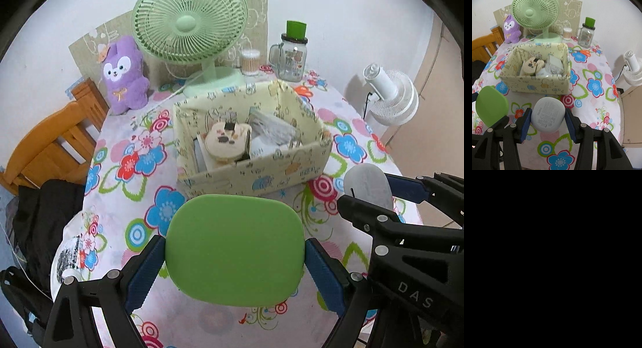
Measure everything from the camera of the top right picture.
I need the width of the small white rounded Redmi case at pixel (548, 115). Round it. The width of the small white rounded Redmi case at pixel (548, 115) is 4 cm.
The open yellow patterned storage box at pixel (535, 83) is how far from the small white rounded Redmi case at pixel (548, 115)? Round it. A straight line from the small white rounded Redmi case at pixel (548, 115) to the open yellow patterned storage box at pixel (535, 83) would be 12 cm long.
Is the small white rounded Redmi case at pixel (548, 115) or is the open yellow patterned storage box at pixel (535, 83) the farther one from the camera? Of the small white rounded Redmi case at pixel (548, 115) and the open yellow patterned storage box at pixel (535, 83), the more remote from the camera is the open yellow patterned storage box.
